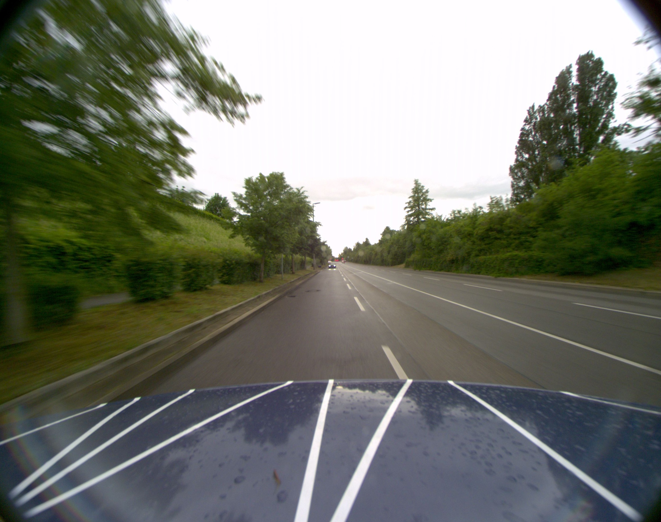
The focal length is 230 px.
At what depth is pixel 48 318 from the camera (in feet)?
12.6

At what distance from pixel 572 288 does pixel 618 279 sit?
5.24ft

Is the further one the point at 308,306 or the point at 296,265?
the point at 296,265

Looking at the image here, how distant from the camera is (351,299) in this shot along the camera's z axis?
33.8 ft

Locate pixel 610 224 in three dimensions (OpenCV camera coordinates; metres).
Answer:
(13.41, -1.90, 11.18)

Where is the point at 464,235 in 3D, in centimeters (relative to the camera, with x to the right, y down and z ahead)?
(1279, -274, 2241)

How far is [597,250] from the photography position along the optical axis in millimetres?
10628

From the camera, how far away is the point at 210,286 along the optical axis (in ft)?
28.1

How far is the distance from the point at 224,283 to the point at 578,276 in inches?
691

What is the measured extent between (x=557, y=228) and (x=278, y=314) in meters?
16.4

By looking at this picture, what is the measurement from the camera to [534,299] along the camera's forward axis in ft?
29.5

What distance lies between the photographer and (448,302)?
8.95 metres

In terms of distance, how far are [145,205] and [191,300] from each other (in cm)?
430

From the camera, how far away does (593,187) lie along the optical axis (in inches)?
513

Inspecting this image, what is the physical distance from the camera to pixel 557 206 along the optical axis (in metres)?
13.8

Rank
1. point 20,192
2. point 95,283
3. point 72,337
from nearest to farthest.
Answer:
point 20,192
point 72,337
point 95,283

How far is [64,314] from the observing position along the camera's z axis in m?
4.08

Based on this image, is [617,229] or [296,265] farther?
[296,265]

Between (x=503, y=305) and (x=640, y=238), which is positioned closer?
(x=503, y=305)

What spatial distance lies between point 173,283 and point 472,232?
21938 millimetres

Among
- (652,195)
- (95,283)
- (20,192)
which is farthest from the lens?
(652,195)

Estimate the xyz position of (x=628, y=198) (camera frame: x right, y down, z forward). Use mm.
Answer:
(14212, -3097, 11100)

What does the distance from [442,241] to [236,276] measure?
2192 cm
